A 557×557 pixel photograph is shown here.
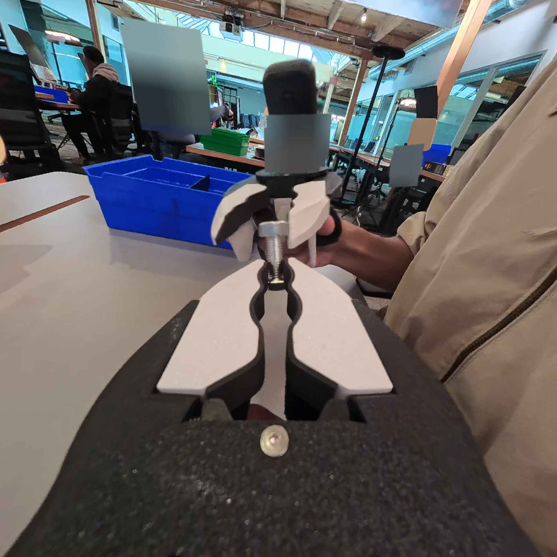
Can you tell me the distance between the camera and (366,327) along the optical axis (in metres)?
0.08

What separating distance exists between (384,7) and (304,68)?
4.55 meters

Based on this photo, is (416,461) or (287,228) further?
(287,228)

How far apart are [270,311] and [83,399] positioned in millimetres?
204

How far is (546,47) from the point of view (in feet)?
9.69

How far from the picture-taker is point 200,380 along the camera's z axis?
6.5 centimetres

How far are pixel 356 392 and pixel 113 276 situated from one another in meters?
0.36

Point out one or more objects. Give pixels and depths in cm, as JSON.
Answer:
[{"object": "silver bolt", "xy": [273, 241], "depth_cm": 13.1}, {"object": "blue bin", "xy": [156, 205], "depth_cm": 39.2}, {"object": "grey table", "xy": [75, 301], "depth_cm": 27.2}]

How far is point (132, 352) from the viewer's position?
231 millimetres

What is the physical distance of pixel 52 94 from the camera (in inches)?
97.15

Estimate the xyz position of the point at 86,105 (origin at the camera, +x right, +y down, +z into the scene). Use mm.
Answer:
(-2225, -2003, 2701)

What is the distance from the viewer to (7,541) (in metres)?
0.13

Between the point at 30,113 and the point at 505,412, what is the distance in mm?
3295

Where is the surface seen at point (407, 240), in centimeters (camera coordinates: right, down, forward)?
(21.3, -6.3, 38.4)

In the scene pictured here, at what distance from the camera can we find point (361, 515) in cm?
4.0

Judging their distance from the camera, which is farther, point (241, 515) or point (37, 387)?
point (37, 387)

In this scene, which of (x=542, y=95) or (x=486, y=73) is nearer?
(x=542, y=95)

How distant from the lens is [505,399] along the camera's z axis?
0.20 metres
